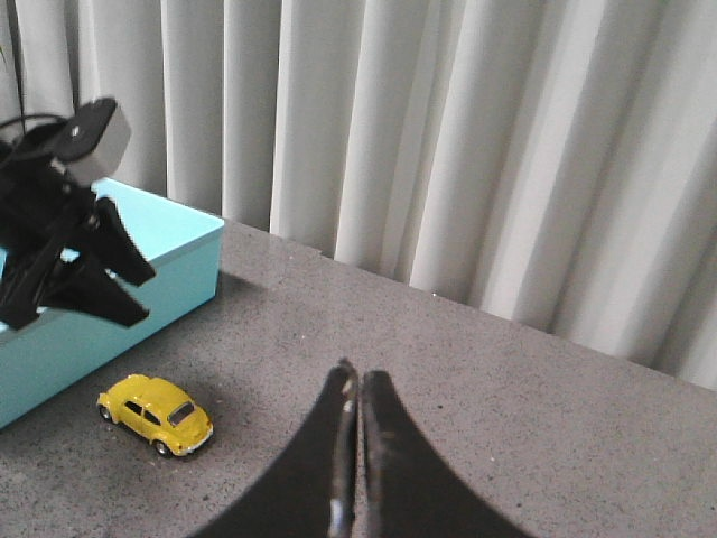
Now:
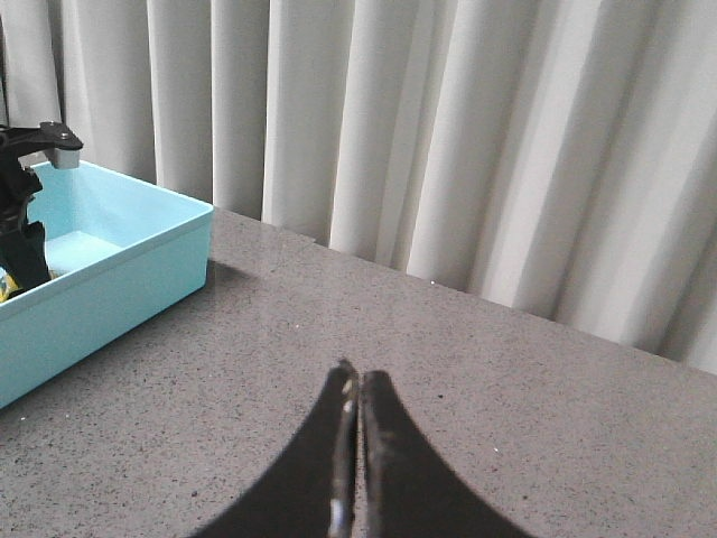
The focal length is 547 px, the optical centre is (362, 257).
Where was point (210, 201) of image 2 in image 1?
[219, 214]
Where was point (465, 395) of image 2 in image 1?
[464, 405]
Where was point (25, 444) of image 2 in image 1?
[46, 449]
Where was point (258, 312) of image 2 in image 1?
[265, 322]
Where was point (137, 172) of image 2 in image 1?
[148, 186]
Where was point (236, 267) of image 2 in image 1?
[245, 278]
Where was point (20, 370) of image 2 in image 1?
[42, 378]
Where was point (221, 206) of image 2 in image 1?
[230, 218]
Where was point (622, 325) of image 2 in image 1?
[618, 338]
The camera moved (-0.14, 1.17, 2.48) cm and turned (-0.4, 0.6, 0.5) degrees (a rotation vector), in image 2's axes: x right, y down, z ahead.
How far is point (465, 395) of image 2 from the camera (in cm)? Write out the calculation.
Match in image 1: (464, 405)
Lens distortion: small
With the camera's turn undone = (464, 405) rotated by (0.4, -0.6, -0.5) degrees = (459, 400)
Disparity in x = 459 − 465 = -6 px, too small to triangulate
Estimated depth ≈ 54.3 cm
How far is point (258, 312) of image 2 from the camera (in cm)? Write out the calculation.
Match in image 1: (265, 322)
Lens distortion: small
With the camera's turn undone = (265, 322) rotated by (0.4, -0.6, -0.5) degrees = (260, 319)
Disparity in y = 319 − 312 = 7 px, too small to triangulate
Estimated depth ≈ 62.9 cm
